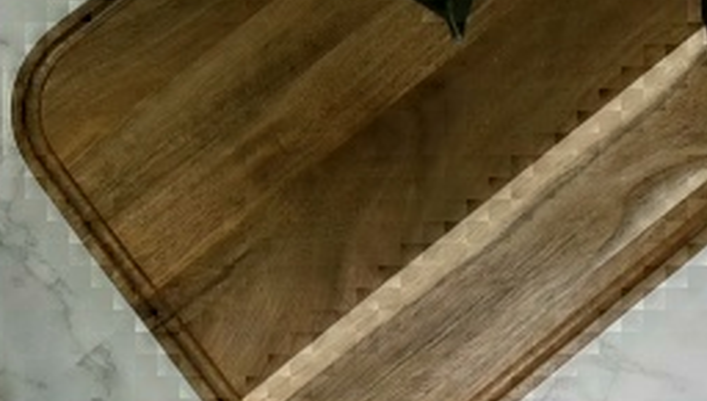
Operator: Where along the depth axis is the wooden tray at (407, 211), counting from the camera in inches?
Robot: About 17.5 inches.
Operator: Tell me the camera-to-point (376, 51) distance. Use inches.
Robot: About 17.8 inches.
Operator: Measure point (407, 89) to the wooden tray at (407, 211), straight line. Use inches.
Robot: About 2.5 inches.
